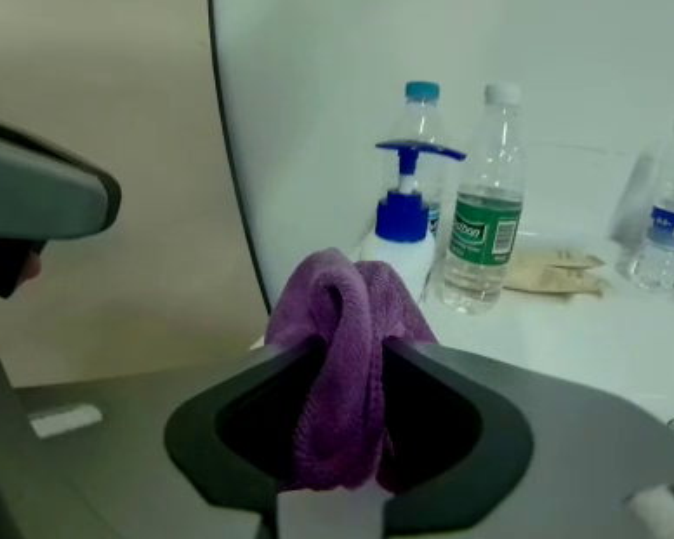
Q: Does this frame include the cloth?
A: Yes.
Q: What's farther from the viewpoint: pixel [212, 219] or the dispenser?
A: pixel [212, 219]
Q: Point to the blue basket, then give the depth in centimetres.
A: Blue basket not visible.
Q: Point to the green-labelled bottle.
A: [487, 211]
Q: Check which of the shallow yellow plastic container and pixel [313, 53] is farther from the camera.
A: Not in view.
